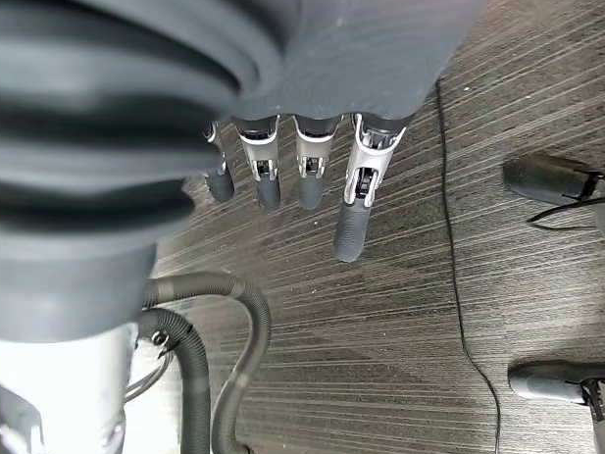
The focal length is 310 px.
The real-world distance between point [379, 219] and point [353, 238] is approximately 48.9 centimetres.
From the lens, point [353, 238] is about 15.9 centimetres away.
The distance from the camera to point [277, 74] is 6.9 centimetres.
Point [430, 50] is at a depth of 7.1 centimetres.
